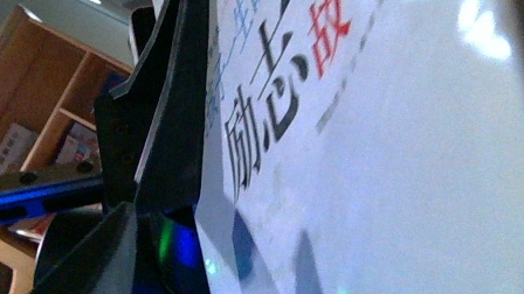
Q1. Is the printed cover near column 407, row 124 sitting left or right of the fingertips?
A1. right

